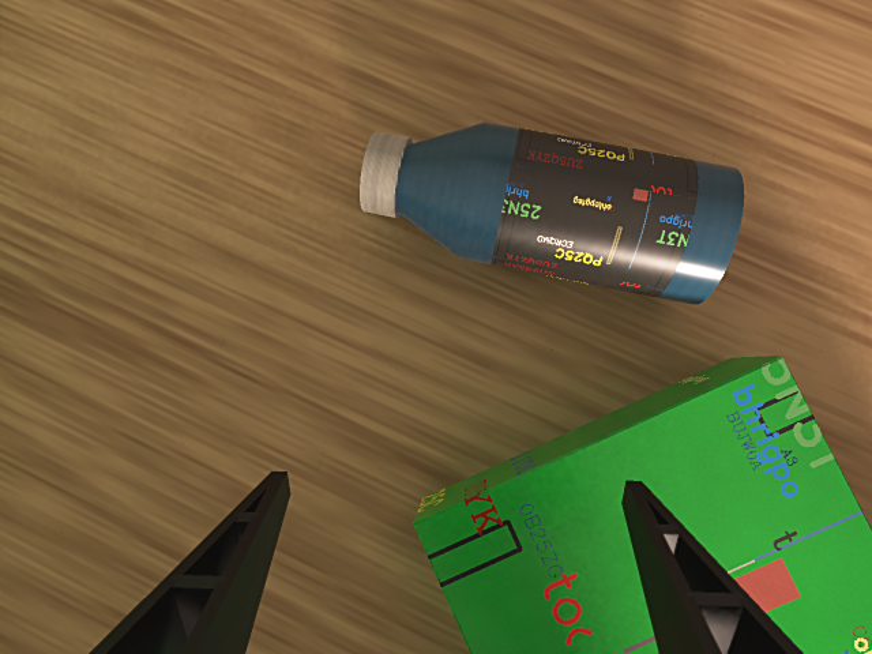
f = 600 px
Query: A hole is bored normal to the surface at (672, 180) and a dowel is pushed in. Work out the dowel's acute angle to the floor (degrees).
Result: 68
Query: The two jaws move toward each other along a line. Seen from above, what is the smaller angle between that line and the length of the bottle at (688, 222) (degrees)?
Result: 11
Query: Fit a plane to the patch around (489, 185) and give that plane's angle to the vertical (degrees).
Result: 80
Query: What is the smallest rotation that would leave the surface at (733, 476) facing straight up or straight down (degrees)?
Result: 0
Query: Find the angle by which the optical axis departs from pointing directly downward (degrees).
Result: 5
